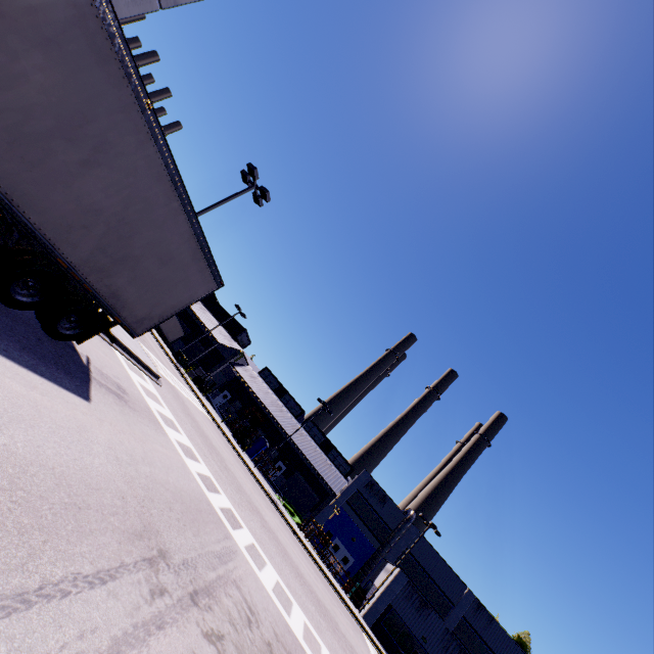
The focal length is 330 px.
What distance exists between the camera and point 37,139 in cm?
494

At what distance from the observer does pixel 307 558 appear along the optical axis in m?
23.7

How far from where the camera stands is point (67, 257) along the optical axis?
6.33 meters

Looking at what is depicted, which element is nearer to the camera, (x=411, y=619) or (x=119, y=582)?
(x=119, y=582)

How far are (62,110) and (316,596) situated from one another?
19961 mm

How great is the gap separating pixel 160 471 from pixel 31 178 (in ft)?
20.9

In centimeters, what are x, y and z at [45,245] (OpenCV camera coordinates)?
(-510, -147, 592)

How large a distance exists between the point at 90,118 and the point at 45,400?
4.51 metres

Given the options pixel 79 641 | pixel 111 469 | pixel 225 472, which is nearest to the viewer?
pixel 79 641

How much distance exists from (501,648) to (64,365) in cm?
4778

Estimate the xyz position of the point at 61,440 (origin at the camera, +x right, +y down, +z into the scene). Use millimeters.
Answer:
(-3846, 1652, 4742)

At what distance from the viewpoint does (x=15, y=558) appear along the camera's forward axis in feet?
9.22

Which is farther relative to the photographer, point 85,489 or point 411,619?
point 411,619

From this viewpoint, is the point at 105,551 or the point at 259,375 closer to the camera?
the point at 105,551

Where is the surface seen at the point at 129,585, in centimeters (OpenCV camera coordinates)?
(-237, 309, 392)

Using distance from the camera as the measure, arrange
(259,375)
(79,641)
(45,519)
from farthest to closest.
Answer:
(259,375) → (45,519) → (79,641)

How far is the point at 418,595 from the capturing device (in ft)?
95.2

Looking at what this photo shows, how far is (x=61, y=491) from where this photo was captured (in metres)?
3.97

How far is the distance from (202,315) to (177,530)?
45125 mm

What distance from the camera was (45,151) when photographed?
510 cm

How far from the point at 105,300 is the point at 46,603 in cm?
619

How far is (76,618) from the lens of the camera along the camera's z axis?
2.94 meters

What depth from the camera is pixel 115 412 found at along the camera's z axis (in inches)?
304
